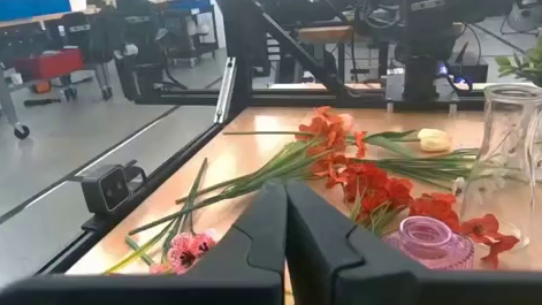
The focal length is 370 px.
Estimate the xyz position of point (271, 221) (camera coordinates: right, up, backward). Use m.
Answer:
(0.000, -0.014, -0.076)

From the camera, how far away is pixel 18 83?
10.901ft

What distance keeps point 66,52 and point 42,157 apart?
4.902 ft

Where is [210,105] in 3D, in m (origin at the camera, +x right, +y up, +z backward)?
(-0.138, 0.107, -0.830)

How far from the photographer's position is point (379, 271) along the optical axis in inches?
2.24

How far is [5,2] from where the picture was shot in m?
2.639

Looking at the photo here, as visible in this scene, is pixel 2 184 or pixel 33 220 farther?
pixel 2 184

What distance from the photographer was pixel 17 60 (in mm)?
3341

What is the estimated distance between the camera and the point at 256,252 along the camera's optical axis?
6.3cm

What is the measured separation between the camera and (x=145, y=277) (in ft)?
0.114

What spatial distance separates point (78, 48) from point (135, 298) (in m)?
4.316

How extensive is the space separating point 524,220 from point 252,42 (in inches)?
22.46

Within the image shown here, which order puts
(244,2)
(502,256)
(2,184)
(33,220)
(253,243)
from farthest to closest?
(2,184) > (33,220) > (244,2) > (502,256) > (253,243)

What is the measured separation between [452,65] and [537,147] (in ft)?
0.793

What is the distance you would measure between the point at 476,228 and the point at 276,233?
0.312 metres

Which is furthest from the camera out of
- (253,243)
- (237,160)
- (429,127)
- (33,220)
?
(33,220)

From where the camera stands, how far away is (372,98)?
72.6cm

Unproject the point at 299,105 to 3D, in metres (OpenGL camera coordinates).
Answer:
(0.059, 0.099, -0.771)

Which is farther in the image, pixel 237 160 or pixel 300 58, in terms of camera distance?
pixel 300 58

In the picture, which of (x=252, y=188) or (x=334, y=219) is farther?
(x=252, y=188)

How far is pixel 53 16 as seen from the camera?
306.4 centimetres

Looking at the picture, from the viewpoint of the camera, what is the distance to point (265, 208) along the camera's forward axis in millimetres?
82

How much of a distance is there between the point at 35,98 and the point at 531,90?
15.313ft
